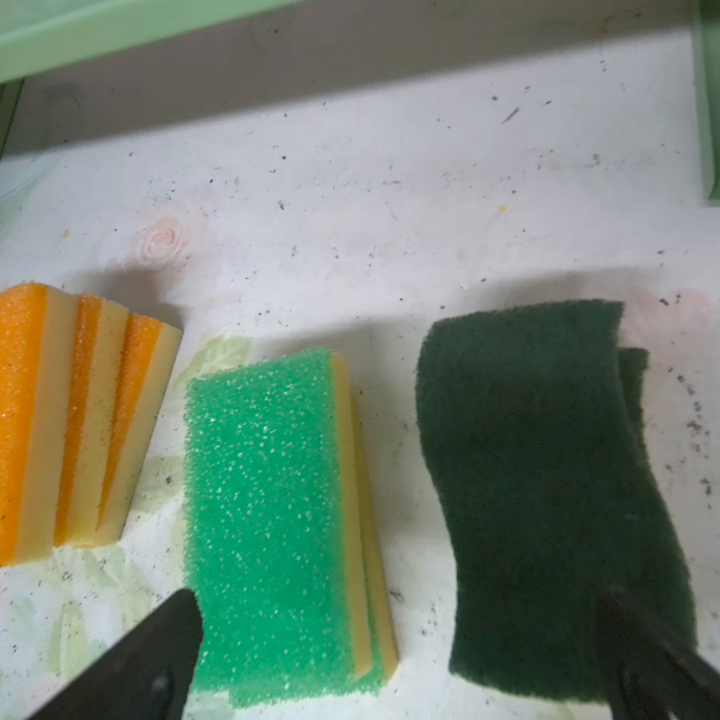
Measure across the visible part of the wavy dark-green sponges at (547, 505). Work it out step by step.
Actual span ≈ 6.5 cm
Endpoints: (445, 519), (659, 491)
Span in pixels = sqrt((659 - 445)^2 + (519 - 491)^2) = 216 px
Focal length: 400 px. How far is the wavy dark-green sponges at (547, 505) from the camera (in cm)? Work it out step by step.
Depth = focal length * actual span / span in pixels = 400 * 6.5 / 216 = 12.0 cm
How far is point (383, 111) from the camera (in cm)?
23.2
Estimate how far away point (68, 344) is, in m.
0.194
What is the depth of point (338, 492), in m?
0.156
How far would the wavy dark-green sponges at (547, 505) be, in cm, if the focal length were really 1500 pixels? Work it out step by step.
Depth = focal length * actual span / span in pixels = 1500 * 6.5 / 216 = 45.1 cm
